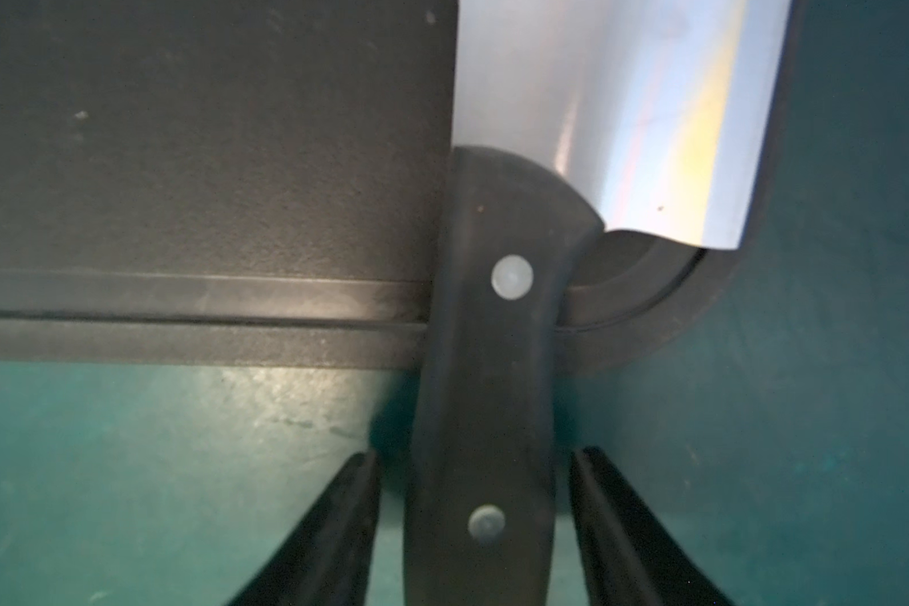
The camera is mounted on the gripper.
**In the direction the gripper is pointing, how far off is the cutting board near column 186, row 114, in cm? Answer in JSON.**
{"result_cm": 2.5}

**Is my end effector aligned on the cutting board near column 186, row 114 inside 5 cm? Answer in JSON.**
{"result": false}

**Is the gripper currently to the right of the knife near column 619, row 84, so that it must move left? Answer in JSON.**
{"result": false}

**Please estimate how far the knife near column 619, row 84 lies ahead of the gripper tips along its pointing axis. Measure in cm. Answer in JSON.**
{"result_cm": 2.1}

